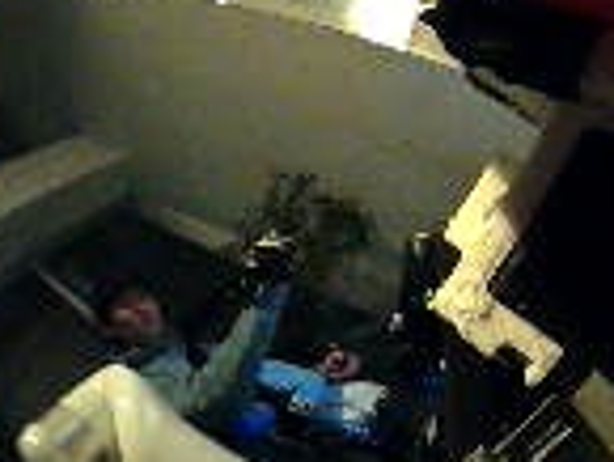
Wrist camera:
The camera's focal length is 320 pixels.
[INFO] estimated depth of the surface at (383,180): 1.92 m
[INFO] farther object (the surface at (146,404) | the surface at (404,69)): The surface at (404,69)
[INFO] the surface at (294,226) rearward offset from the surface at (408,205): 0.36 m
[INFO] the surface at (311,214) distance from viewpoint: 2.22 m
[INFO] the surface at (150,167) depth value: 2.69 m
[INFO] est. distance the surface at (150,167) to the surface at (383,180): 1.98 m
[INFO] line length the surface at (146,404) to the surface at (404,69): 1.74 m
